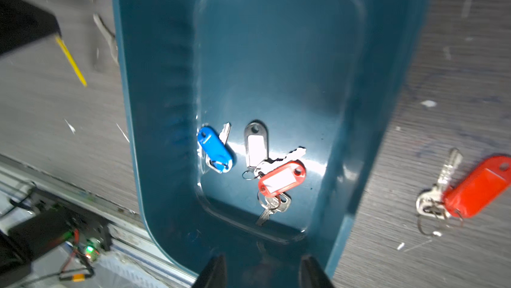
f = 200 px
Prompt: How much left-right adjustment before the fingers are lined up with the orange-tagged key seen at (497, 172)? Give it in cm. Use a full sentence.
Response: The TCP must translate sideways to align with the orange-tagged key seen at (497, 172), by 15.0 centimetres to the right.

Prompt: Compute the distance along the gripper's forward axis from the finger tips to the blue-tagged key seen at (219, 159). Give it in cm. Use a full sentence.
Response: Along where the gripper points, the separation between its tips and the blue-tagged key seen at (219, 159) is 11.6 centimetres.

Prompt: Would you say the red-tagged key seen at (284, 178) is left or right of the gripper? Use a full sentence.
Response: Measured against the claw, the red-tagged key seen at (284, 178) lies right.

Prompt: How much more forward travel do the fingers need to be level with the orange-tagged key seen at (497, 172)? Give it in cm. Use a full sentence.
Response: Measured along the approach axis, the fingertips are short of the orange-tagged key seen at (497, 172) by 5.2 centimetres.

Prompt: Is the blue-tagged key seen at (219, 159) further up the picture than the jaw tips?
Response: Yes.

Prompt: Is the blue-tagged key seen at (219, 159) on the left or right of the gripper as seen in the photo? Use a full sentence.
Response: The blue-tagged key seen at (219, 159) is positioned to the gripper's left.

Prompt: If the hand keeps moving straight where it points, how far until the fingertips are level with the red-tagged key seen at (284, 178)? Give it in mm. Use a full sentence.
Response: Along the tool axis, the red-tagged key seen at (284, 178) sits beyond the tool tip by 95 millimetres.

